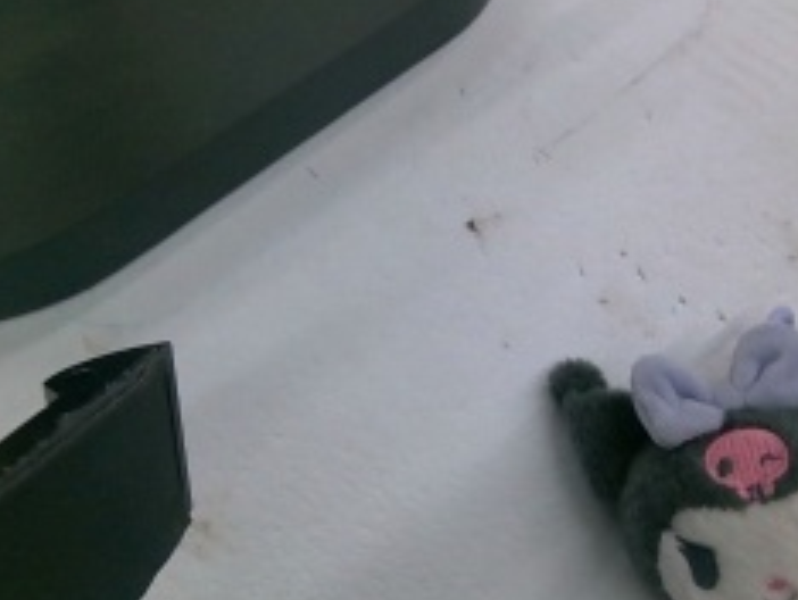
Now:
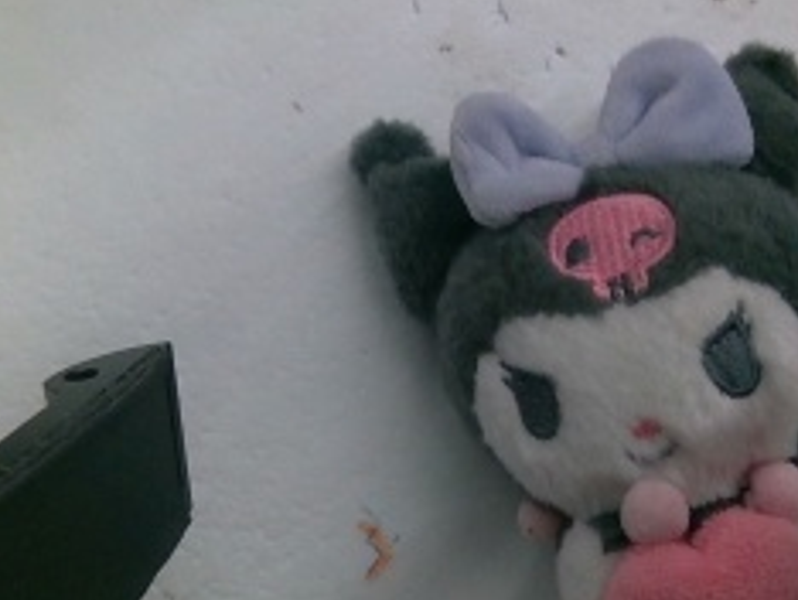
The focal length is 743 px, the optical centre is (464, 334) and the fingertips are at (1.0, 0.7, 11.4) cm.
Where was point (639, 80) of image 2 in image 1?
[755, 351]
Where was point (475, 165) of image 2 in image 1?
[653, 406]
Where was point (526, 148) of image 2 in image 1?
[681, 392]
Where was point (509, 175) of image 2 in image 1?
[675, 414]
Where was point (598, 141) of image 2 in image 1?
[730, 390]
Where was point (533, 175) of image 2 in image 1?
[691, 414]
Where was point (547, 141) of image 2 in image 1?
[695, 388]
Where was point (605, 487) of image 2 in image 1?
out of view
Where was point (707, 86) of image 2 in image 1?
out of view
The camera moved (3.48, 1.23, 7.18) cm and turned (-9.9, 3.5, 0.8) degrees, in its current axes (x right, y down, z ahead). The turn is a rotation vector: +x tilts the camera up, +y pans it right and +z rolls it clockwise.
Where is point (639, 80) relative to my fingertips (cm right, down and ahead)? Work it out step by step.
In image 1: (755, 351)
Lens distortion: small
With the camera's turn undone = (755, 351) rotated by (9.9, -3.5, -0.8) degrees = (706, 219)
Shift in y = 219 - 80 = 139 px
Pixels from centre = 219 - 334 = -115 px
Depth = (focal length · move down - pixels from centre · move ahead) / shift = (743 · 1.23 - (-115) · 7.18) / 139 = (913.89 - (-825.7)) / 139 = 1739.59 / 139 = 12.5 cm
Right of the camera = (x - centre x) · depth / focal length = (639 - 464) · 12.5 / 743 = 2.9 cm
Down from the camera = (y - centre y) · depth / focal length = (80 - 334) · 12.5 / 743 = -4.3 cm
Offset = (right, down, depth) - fingertips = (2.9, -4.3, 12.5) - (1.0, 0.7, 11.4) = (1.9, -5.0, 1.1) cm
Between the fingers? no
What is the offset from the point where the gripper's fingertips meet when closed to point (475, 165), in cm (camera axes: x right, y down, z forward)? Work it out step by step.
In image 1: (653, 406)
Lens distortion: small
With the camera's turn undone = (653, 406) rotated by (9.9, -3.5, -0.8) degrees = (605, 275)
Shift in x = 605 - 475 = 130 px
Pixels from centre = 605 - 464 = 141 px
Depth = (focal length · move right - pixels from centre · move ahead) / shift = (743 · 3.48 - 141 · 7.18) / 130 = (2585.64 - 1012.38) / 130 = 1573.26 / 130 = 12.1 cm
Right of the camera = (x - centre x) · depth / focal length = (475 - 464) · 12.1 / 743 = 0.2 cm
Down from the camera = (y - centre y) · depth / focal length = (165 - 334) · 12.1 / 743 = -2.8 cm
Offset = (right, down, depth) - fingertips = (0.2, -2.8, 12.1) - (1.0, 0.7, 11.4) = (-0.8, -3.5, 0.7) cm
Between the fingers? no
